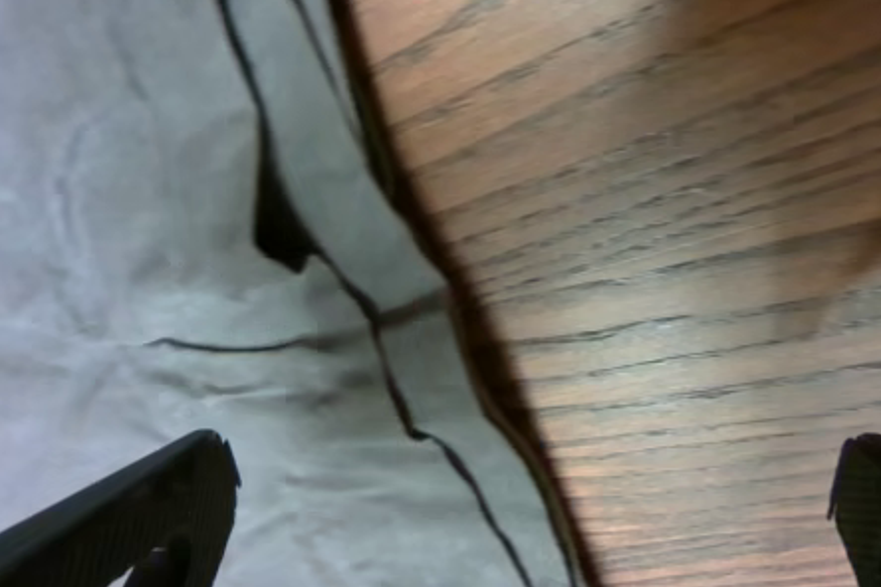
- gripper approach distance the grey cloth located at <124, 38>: 3.9 centimetres
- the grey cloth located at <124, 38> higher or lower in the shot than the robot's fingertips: higher
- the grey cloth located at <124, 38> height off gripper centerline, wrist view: up by 5.6 centimetres
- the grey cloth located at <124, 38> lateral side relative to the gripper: left
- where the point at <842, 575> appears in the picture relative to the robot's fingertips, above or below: below
